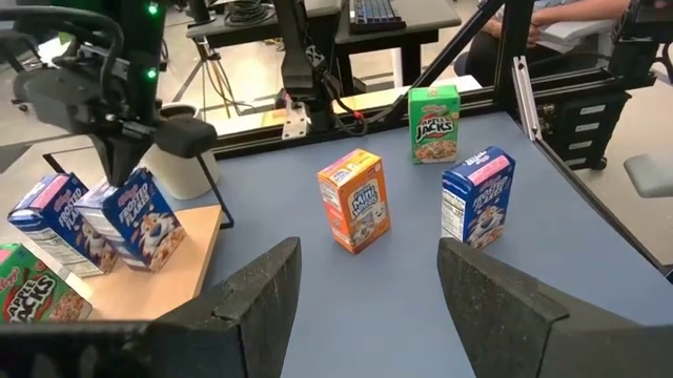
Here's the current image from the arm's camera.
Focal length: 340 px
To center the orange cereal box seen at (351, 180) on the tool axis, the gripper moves 3 mm right and 67 mm down.
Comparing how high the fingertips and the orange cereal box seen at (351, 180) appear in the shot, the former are lower.
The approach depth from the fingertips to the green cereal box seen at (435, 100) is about 423 mm.
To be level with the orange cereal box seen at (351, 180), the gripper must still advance 281 mm.
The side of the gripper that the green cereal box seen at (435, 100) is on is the right.
